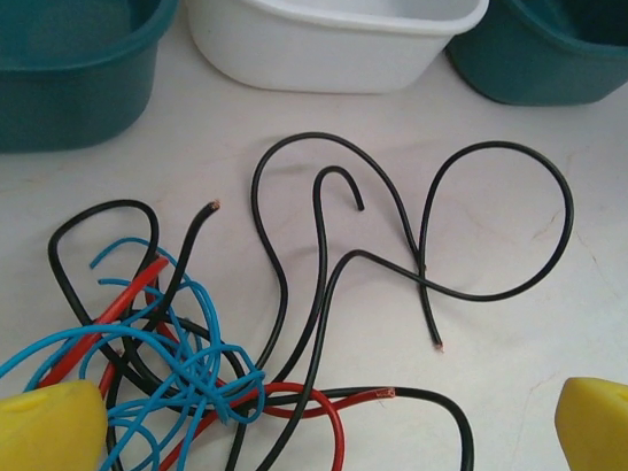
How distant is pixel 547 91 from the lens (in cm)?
28.8

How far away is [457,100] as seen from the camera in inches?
11.51

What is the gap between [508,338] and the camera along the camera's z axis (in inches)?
8.89

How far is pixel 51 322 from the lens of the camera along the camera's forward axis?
0.552 ft

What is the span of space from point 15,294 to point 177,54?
14.2 centimetres

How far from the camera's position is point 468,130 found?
28.3cm

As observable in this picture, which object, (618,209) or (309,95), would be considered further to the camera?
(618,209)

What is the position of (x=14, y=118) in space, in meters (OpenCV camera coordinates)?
(-0.107, -0.042, 0.162)

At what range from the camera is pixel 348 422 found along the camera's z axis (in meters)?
0.185

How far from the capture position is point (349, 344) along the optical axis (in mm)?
200

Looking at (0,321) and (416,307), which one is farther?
(416,307)

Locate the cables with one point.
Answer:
(184, 363)

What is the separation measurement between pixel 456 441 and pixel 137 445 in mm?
131

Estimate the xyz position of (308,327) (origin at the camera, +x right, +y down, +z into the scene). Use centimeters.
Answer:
(-0.2, 3.8, 18.5)

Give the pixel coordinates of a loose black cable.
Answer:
(458, 236)

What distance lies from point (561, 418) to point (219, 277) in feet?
0.458

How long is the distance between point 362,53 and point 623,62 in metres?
0.173

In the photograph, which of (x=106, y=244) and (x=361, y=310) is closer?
(x=106, y=244)

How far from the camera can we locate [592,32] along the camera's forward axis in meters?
0.352
